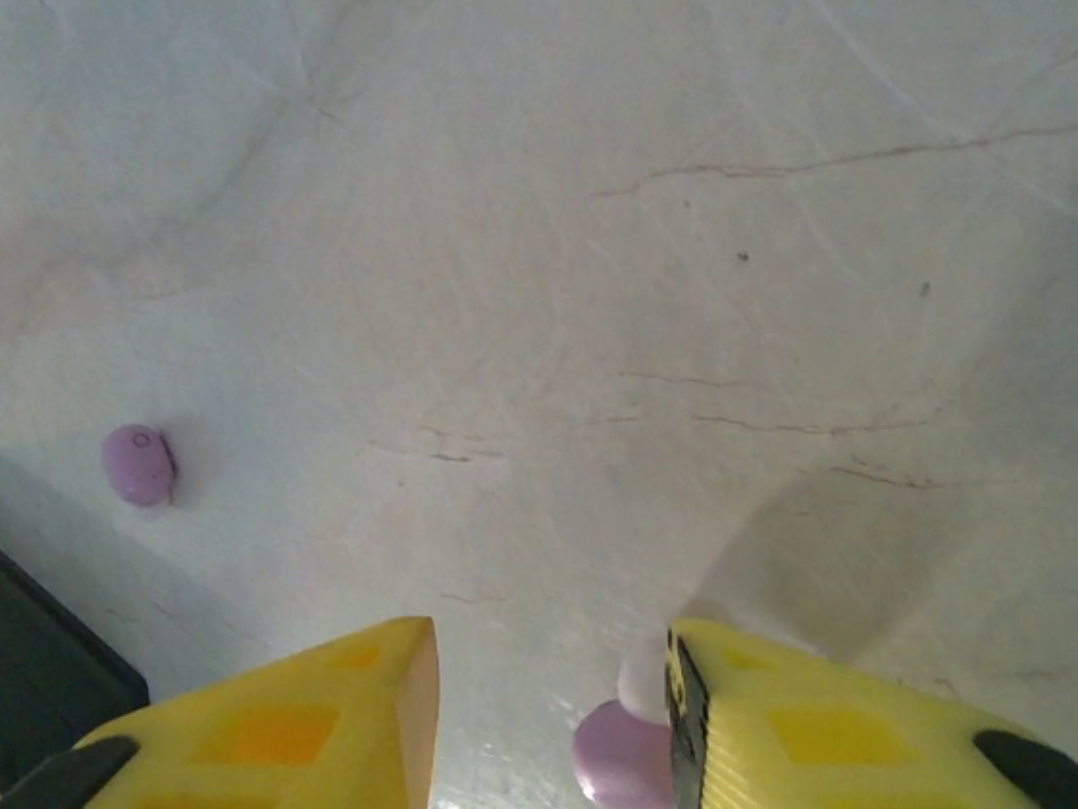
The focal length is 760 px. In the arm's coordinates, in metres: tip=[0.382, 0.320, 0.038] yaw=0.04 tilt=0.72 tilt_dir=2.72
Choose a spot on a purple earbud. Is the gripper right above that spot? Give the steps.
Purple earbud: pixel (618, 756)
Going straight down, the gripper lands at: (651, 589)
Offset right in the image ≈ 0.001 m
Offset up in the image ≈ -0.020 m
Image right, in the arm's axes = (cos(yaw), sin(yaw)) = (cos(0.04), sin(0.04)) = (0.999, 0.040)
Image up, in the arm's axes = (-sin(yaw), cos(yaw)) = (-0.040, 0.999)
Move = offset right × image right + offset up × image up = 0.001 × (0.999, 0.040) + (-0.020) × (-0.040, 0.999) = (0.002, -0.020) m
Goal = tip + move = (0.382, 0.320) + (0.002, -0.020) = (0.384, 0.300) m
Distance to move = √(0.002² + (-0.020)²) = 0.02010 m
Lined up (within 0.02 m)? 0.02010 ≥ 0.02, so no
